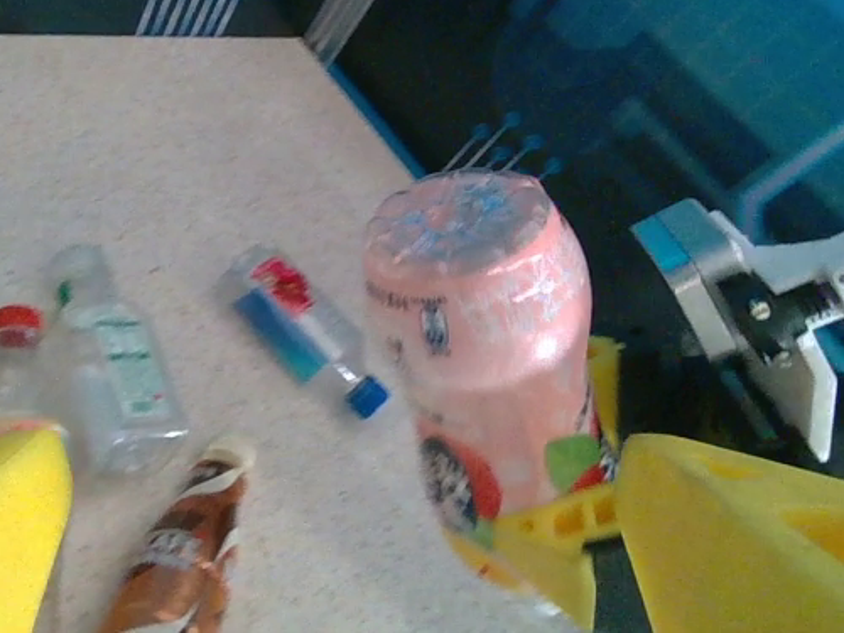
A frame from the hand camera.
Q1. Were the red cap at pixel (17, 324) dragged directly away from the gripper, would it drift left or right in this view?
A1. left

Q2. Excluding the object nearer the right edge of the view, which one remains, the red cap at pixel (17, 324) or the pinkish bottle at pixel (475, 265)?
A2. the red cap

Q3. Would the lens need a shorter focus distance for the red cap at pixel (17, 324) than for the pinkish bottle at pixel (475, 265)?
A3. no

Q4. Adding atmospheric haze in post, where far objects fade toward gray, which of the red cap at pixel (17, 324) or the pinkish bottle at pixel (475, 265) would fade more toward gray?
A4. the red cap

